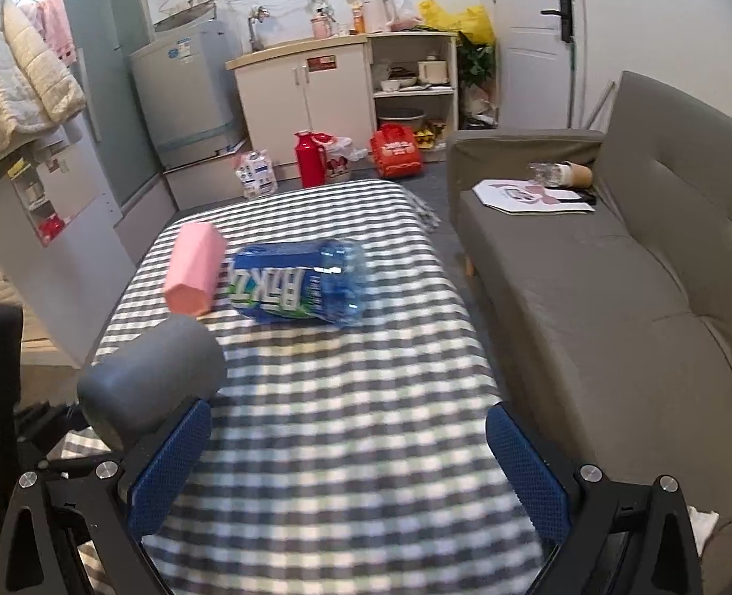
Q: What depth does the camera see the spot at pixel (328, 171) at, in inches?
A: Roughly 61.4 inches.
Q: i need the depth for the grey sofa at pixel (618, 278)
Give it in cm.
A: Maybe 58.1 centimetres.
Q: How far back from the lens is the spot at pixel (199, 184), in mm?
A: Maybe 1709 millimetres.
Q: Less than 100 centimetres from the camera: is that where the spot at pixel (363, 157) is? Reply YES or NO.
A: NO
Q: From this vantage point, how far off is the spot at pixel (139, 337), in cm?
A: 18.2 centimetres, roughly.
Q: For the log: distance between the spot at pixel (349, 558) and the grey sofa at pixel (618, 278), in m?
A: Best guess: 0.749 metres.
